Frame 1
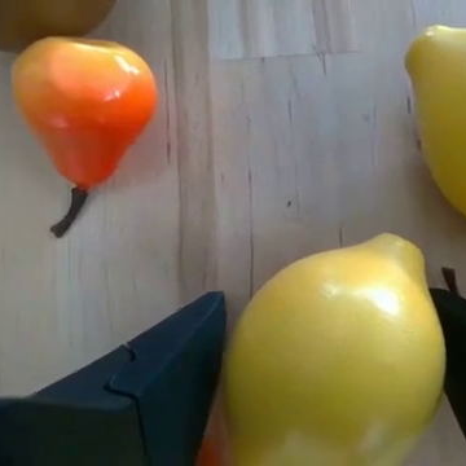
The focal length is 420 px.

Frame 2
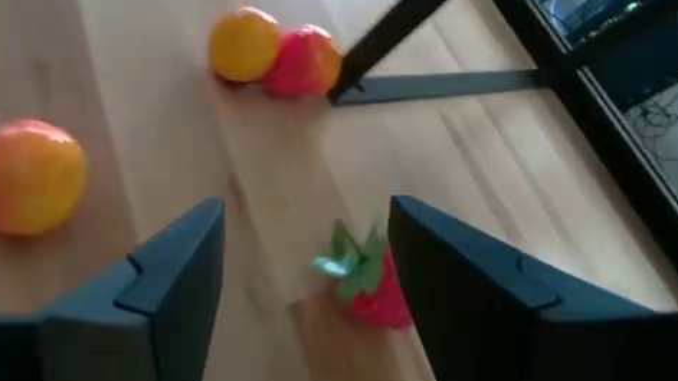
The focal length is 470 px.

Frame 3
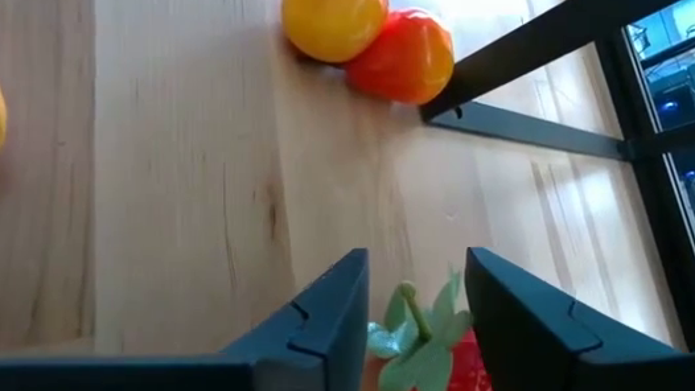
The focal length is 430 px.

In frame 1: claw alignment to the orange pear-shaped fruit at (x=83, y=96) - 55 mm to the left, then 52 mm up
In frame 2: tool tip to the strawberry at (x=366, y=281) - 62 mm
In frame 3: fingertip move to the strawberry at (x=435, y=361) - 2 mm to the right, then 17 mm down, then 16 mm back
